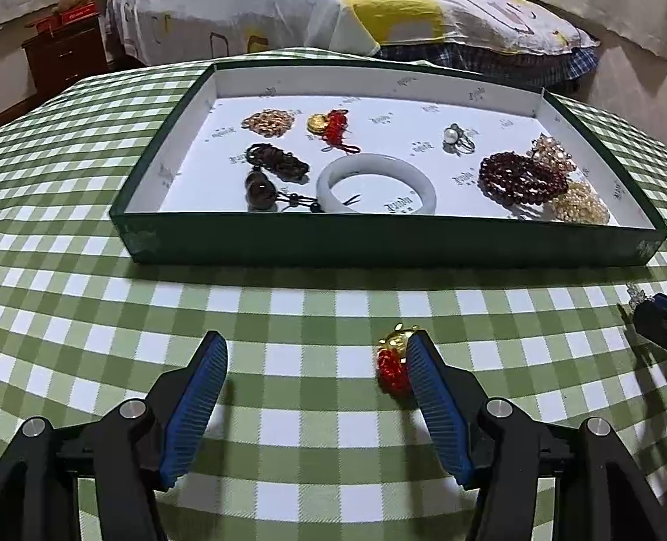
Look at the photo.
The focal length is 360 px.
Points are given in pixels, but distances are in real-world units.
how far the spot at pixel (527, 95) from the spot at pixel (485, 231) 9.8 in
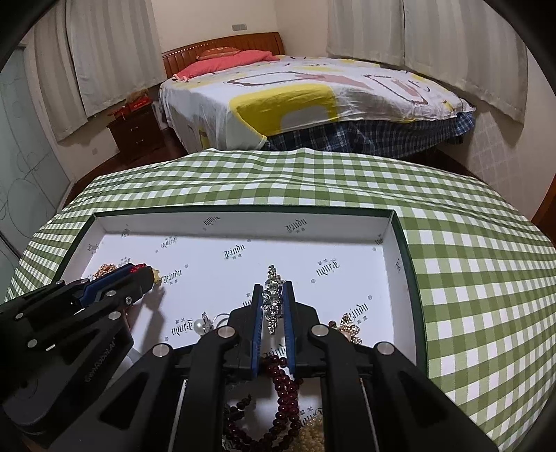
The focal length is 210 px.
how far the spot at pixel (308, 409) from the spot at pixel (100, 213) 11.4 in
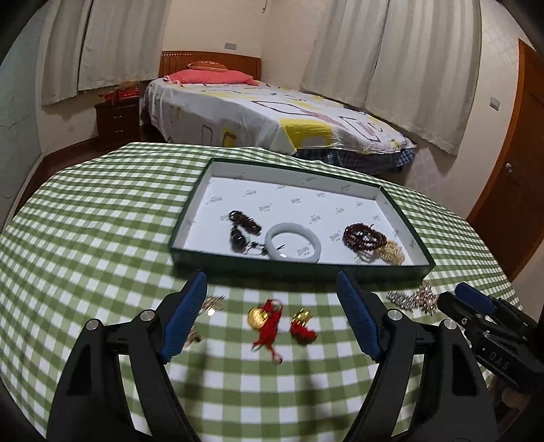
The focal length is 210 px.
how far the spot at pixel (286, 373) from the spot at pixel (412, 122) 69.0 in
